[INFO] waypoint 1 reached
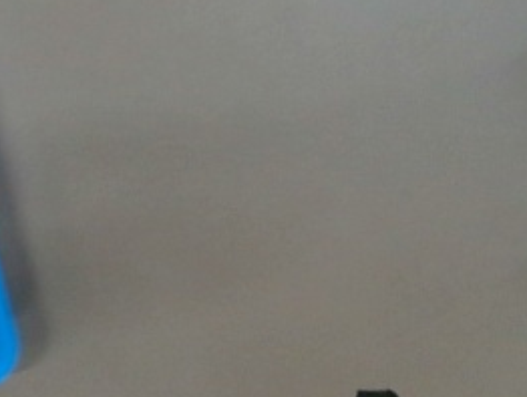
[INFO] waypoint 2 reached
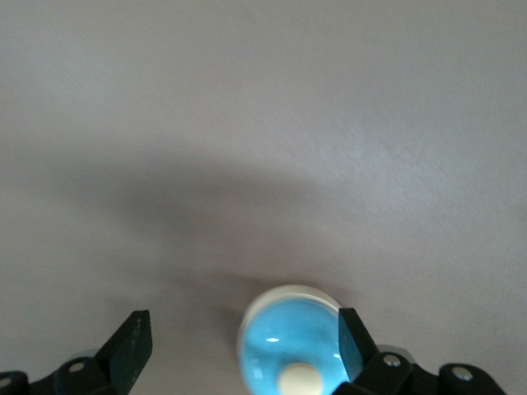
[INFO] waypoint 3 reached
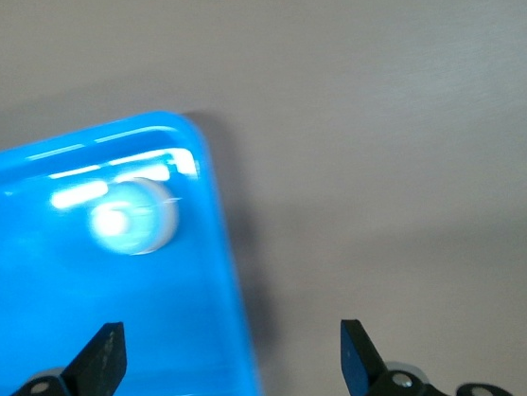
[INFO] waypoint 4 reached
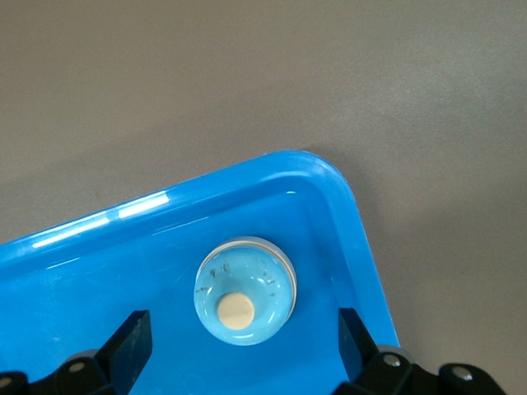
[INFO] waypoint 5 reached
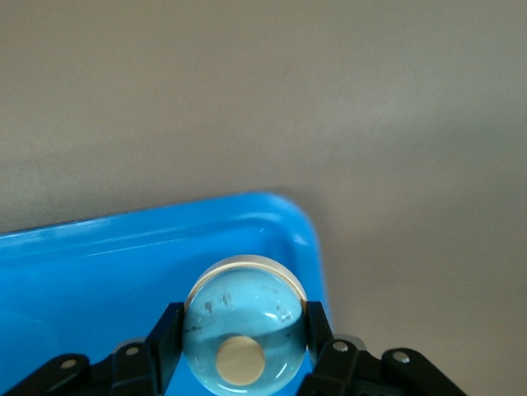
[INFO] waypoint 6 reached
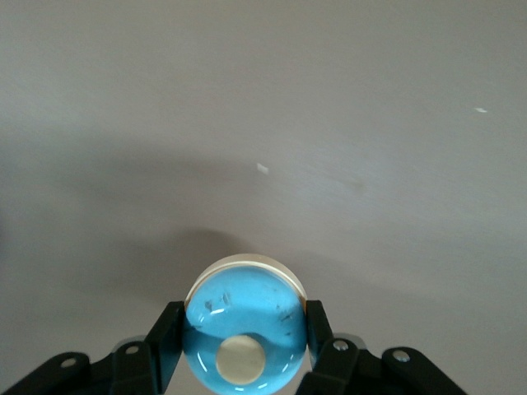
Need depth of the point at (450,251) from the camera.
The camera is 9.1 inches from the point at (450,251).
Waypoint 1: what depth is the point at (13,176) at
It's roughly 23.0 inches from the lens.
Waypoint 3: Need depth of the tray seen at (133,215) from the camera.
I'd estimate 10.6 inches.
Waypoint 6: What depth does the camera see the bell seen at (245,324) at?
Depth: 5.0 inches.
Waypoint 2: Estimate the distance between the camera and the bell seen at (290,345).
Its depth is about 5.9 inches.
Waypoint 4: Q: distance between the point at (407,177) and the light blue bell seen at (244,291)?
Somewhere around 4.7 inches.
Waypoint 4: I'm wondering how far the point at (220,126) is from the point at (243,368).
About 6.4 inches apart.
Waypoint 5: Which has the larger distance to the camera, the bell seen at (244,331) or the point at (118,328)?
The point at (118,328), it's more distant.
